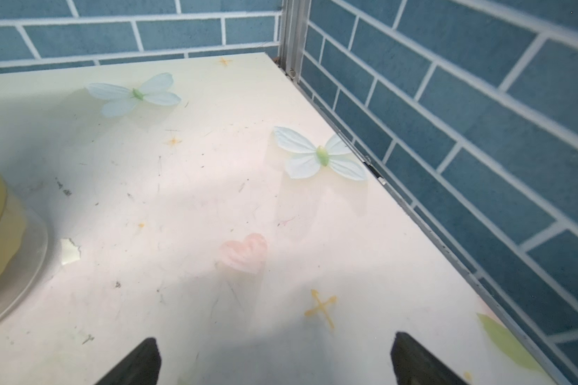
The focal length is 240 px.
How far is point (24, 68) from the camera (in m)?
0.310
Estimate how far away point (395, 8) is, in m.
0.247
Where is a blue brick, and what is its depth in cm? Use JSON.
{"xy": [482, 43], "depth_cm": 19.0}
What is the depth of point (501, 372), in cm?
15.6
